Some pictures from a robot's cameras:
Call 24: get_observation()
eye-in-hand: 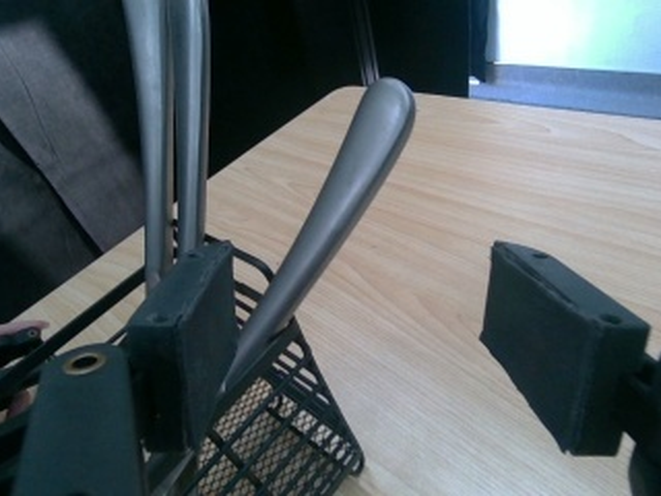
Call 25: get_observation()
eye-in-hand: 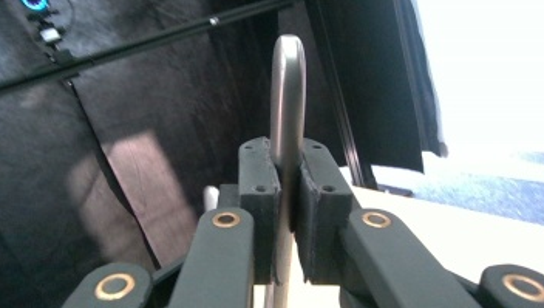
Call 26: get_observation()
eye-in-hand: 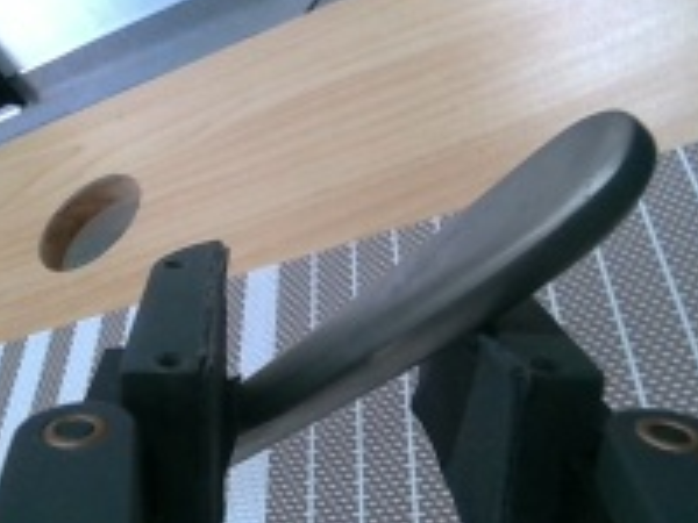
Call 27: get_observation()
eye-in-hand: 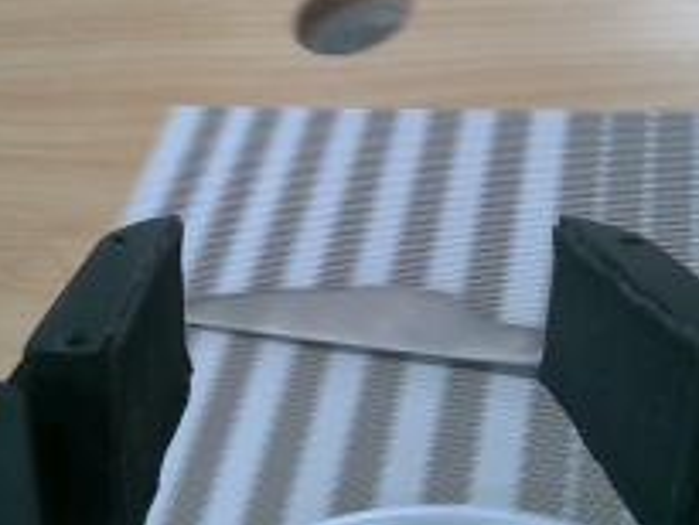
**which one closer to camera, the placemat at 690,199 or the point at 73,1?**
placemat at 690,199

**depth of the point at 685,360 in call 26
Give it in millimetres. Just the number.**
165

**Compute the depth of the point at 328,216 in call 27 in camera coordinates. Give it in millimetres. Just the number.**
240

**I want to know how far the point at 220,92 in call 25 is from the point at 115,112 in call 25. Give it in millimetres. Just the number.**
408

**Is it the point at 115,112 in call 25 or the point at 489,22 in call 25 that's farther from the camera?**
point at 489,22 in call 25

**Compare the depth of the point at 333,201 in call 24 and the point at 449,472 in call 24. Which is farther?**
point at 449,472 in call 24

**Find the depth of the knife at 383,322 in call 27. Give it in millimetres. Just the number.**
212

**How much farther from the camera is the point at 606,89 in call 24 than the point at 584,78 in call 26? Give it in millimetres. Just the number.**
1355

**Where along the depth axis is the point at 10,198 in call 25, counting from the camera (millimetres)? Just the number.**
976

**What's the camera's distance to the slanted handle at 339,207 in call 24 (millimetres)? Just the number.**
119

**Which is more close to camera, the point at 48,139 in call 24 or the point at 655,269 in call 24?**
point at 655,269 in call 24

